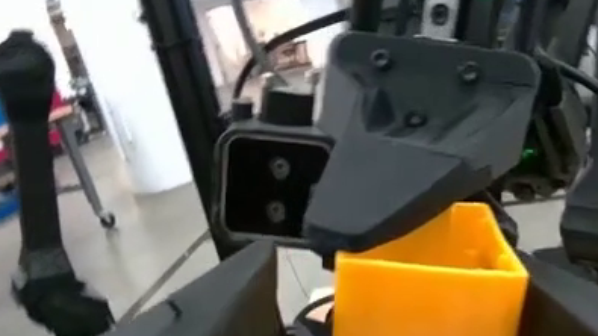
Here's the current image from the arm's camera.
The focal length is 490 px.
Measured from the fingertips, the brick near [429, 320] is 1.0 in away.
